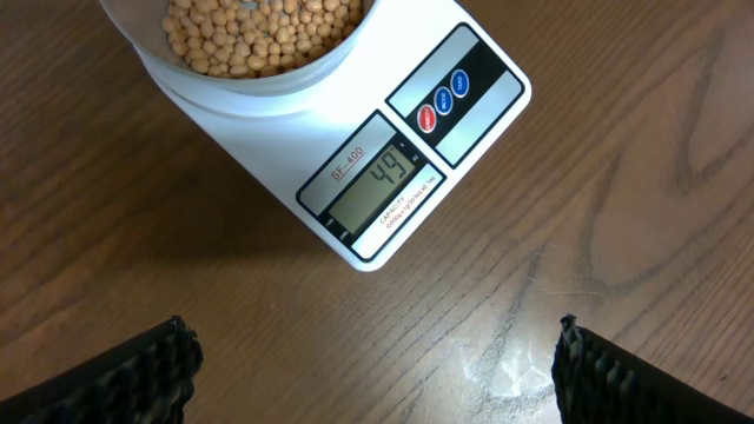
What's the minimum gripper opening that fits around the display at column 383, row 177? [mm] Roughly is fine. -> 18 millimetres
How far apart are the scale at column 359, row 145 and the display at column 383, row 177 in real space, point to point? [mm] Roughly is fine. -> 22 millimetres
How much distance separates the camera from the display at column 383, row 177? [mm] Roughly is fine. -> 213 millimetres
